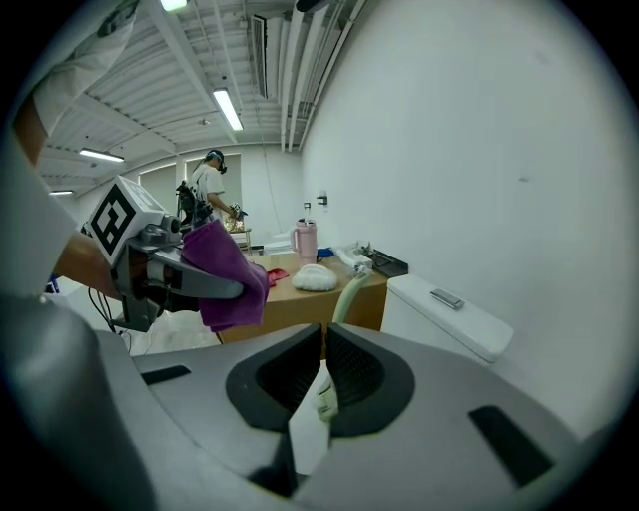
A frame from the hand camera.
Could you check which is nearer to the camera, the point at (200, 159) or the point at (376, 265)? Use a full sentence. Of the point at (200, 159) and the point at (376, 265), the lower depth value goes to the point at (376, 265).
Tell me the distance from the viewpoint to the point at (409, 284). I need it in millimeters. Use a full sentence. The camera is separated from the point at (409, 284) by 425 mm.
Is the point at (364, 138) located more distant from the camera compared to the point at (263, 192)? No
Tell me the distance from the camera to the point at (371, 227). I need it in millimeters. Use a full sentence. The range from the camera to the point at (371, 227) is 930 mm.
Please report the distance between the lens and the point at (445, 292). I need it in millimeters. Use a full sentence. The scene depth at the point at (445, 292) is 323 mm.
